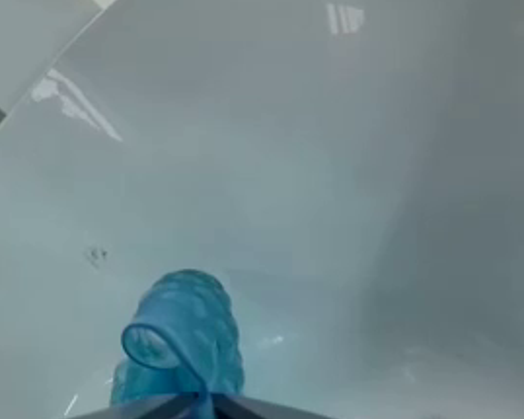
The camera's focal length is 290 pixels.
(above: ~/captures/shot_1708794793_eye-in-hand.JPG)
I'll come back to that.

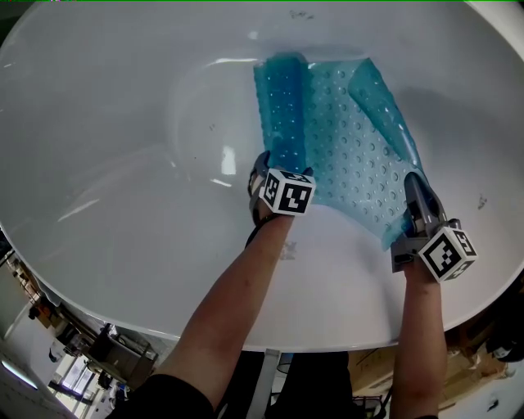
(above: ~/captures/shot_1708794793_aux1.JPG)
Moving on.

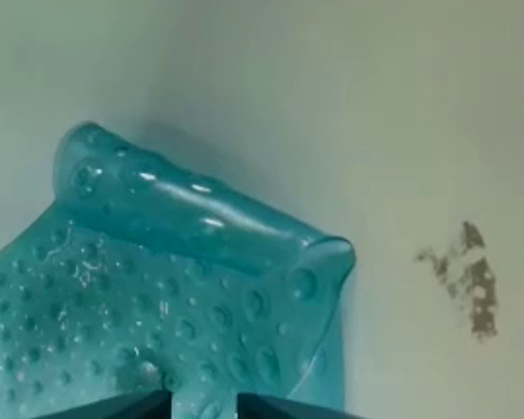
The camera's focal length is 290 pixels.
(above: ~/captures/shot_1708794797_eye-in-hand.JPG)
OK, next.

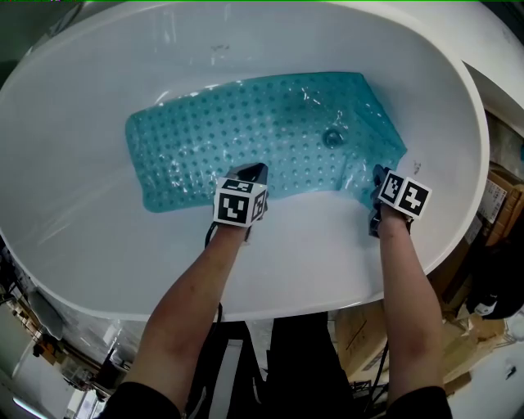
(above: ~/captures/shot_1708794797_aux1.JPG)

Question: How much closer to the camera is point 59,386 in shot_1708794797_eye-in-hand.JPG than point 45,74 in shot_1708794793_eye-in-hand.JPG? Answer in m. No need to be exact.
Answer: 0.06 metres.

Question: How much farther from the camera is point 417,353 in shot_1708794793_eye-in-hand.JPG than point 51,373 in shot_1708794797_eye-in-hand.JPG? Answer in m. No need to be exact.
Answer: 0.14 metres.

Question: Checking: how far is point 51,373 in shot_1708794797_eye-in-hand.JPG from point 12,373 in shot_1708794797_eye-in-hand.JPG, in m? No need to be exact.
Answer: ~0.06 metres.

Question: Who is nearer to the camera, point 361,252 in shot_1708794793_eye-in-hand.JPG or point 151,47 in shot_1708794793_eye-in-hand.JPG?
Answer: Point 151,47 in shot_1708794793_eye-in-hand.JPG.

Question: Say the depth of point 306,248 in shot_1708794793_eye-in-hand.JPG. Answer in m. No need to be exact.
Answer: ~0.31 metres.

